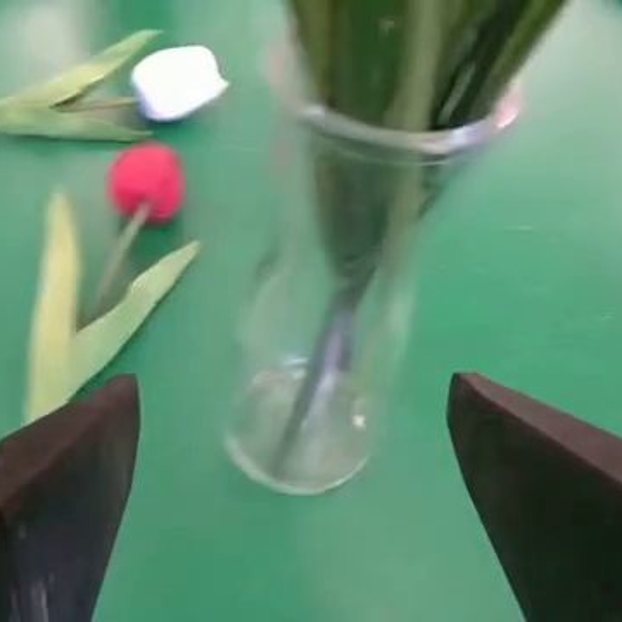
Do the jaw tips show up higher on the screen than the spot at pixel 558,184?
No

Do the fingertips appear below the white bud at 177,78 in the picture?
Yes

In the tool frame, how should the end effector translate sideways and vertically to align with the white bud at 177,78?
0.04 m left; 0.07 m up

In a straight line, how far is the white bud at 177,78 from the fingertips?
0.24 m

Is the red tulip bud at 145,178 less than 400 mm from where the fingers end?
Yes

